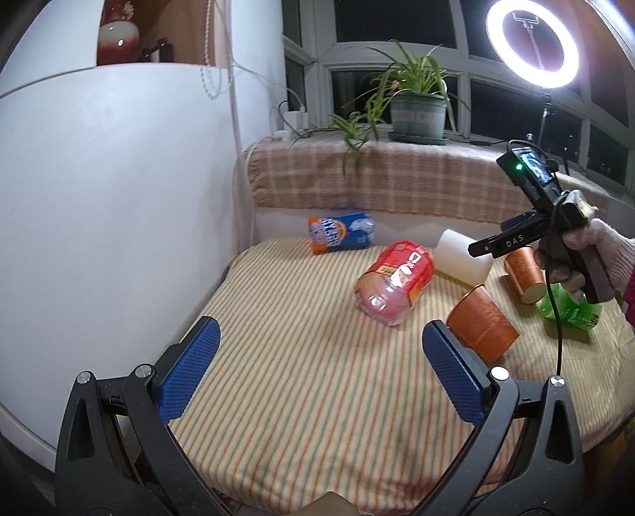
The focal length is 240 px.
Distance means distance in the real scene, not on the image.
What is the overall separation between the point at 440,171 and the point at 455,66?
85.4cm

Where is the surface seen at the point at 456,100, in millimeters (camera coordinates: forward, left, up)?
(841, -637, 697)

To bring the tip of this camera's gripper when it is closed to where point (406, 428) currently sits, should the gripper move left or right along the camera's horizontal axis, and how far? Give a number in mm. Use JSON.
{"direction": "right", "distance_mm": 82}

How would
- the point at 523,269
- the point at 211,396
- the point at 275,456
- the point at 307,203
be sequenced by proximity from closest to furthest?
the point at 275,456 → the point at 211,396 → the point at 523,269 → the point at 307,203

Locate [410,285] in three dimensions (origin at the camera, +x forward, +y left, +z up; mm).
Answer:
(264, -104, -39)

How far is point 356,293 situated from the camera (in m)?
0.31

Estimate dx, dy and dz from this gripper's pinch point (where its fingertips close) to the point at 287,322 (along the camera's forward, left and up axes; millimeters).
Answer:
(181, 42, -59)

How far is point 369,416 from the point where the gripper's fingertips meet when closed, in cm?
14.6

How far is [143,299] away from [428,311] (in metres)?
0.40

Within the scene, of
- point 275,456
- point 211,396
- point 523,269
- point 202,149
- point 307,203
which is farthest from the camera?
point 307,203

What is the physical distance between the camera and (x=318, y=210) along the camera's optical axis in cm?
49.6

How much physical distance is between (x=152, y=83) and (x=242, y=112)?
241 mm

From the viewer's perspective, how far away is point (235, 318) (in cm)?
32.0

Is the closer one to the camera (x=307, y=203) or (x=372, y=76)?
(x=307, y=203)

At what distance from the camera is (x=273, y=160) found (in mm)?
462

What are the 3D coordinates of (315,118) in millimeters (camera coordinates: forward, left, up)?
(1009, 16, 612)

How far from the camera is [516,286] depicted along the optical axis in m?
0.29

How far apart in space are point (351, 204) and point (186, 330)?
0.39 metres

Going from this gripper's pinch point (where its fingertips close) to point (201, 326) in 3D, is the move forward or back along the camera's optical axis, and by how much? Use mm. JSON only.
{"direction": "back", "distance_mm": 39}

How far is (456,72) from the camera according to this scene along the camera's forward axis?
74.4 cm

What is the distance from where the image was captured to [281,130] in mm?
586

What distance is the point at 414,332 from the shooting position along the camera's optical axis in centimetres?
27.9

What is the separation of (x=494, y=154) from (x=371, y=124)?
0.30 metres

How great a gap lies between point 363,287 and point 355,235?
0.525 feet

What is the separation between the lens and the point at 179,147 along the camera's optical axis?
31.3 cm

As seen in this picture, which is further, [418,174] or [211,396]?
[418,174]

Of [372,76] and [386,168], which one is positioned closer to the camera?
[386,168]
